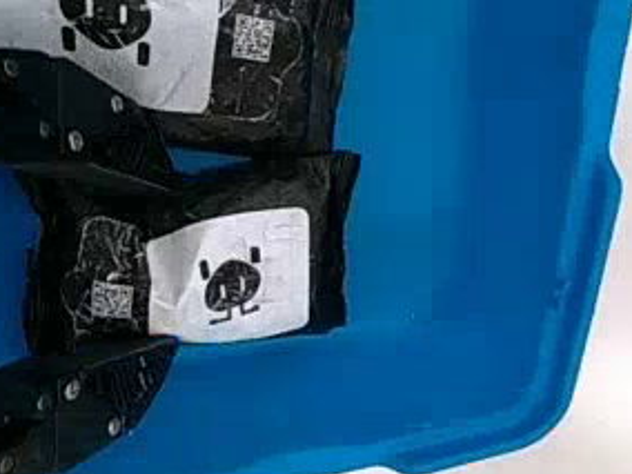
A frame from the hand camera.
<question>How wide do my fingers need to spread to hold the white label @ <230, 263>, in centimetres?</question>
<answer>5.6 cm.</answer>
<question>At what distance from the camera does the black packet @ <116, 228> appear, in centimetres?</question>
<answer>15.5 cm.</answer>
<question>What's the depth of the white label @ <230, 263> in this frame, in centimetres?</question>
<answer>16.7 cm.</answer>
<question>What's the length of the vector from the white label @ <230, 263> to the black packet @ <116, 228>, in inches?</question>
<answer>1.5 in.</answer>
